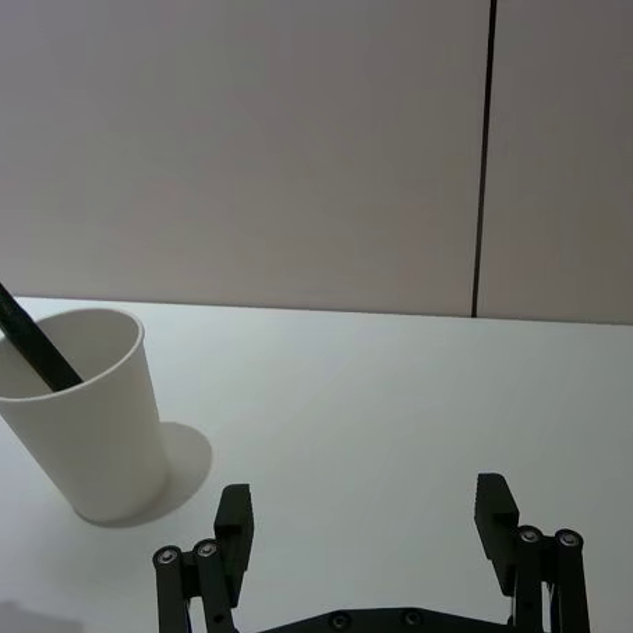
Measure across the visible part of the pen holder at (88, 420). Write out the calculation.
Physical span ≈ 7.9 cm
Opposite edges: (33, 457), (147, 363)
Apparent span = sqrt((147 - 33)^2 + (457 - 363)^2) = 148 px
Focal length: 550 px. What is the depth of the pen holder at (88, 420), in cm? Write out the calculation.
Depth = focal length * physical span / apparent span = 550 * 7.9 / 148 = 29.4 cm
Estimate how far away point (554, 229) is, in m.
0.441
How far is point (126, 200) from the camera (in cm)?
49.4
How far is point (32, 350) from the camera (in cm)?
30.9
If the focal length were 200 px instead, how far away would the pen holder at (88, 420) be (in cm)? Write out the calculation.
Depth = focal length * physical span / apparent span = 200 * 7.9 / 148 = 10.7 cm
